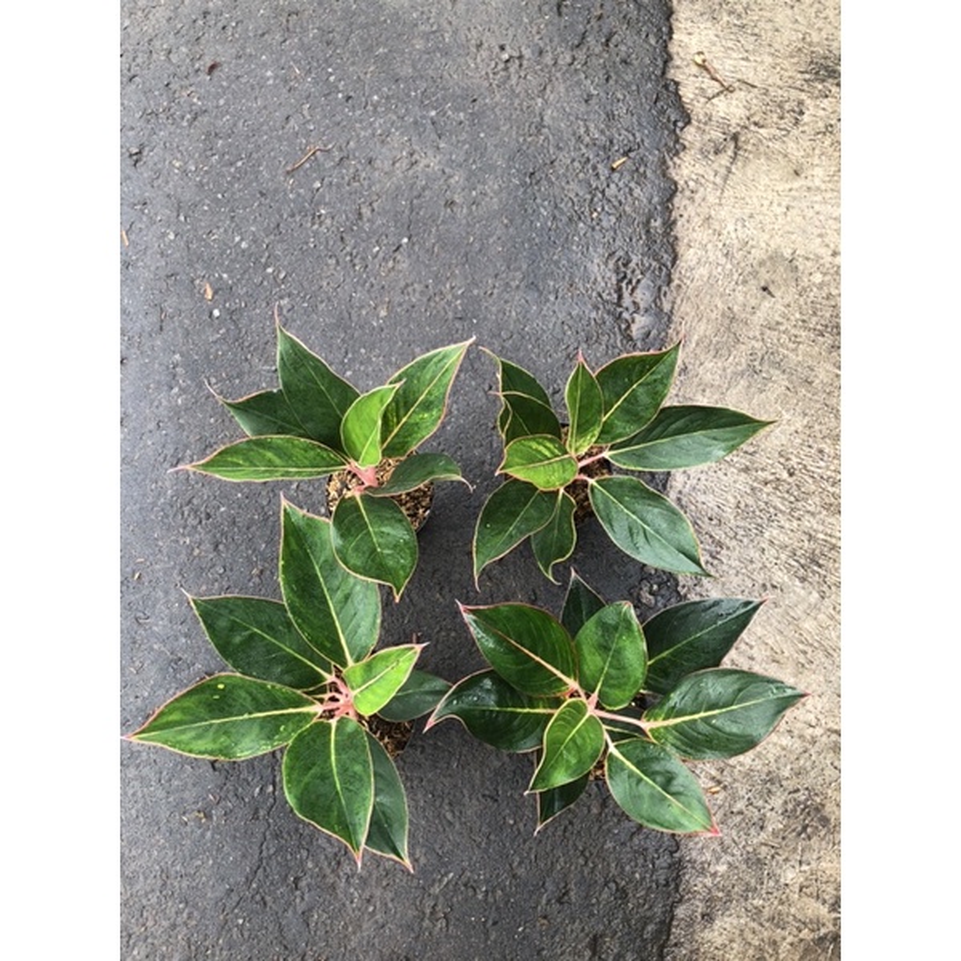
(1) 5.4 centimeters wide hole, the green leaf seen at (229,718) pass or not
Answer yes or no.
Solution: No.
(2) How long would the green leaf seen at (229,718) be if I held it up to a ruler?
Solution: Roughly 15.3 centimeters.
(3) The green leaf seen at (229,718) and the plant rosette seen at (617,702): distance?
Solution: Roughly 32.0 centimeters.
